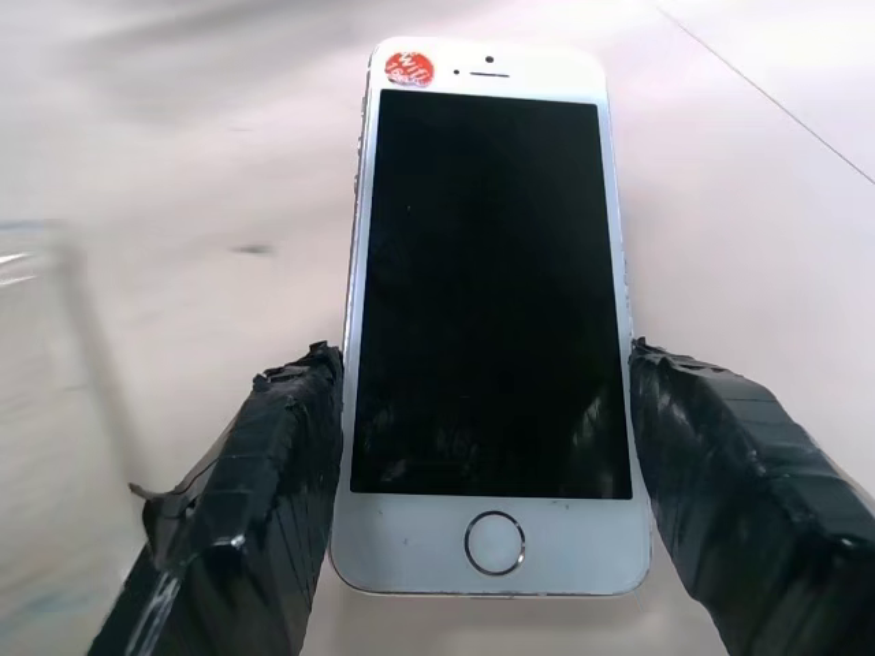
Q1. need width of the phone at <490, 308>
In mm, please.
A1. 56

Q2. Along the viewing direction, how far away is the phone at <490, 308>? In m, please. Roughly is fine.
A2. 0.11

